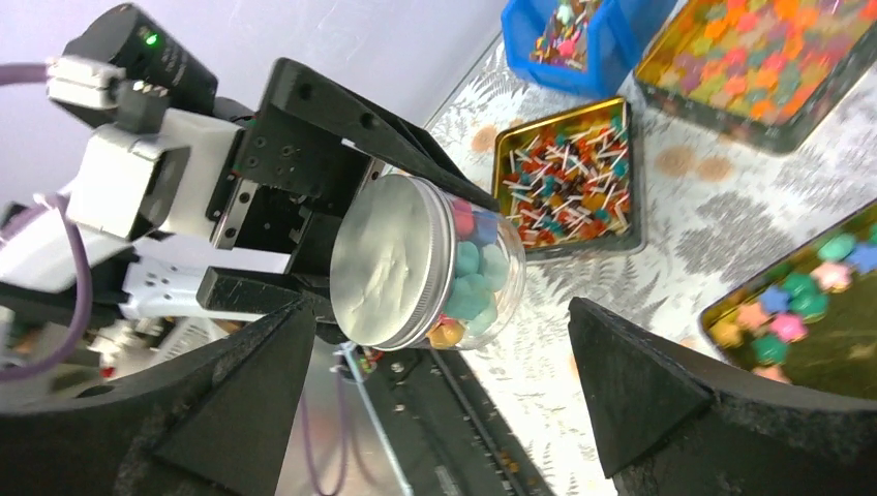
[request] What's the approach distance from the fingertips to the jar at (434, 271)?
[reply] 3.1cm
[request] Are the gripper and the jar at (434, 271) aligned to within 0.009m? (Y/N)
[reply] N
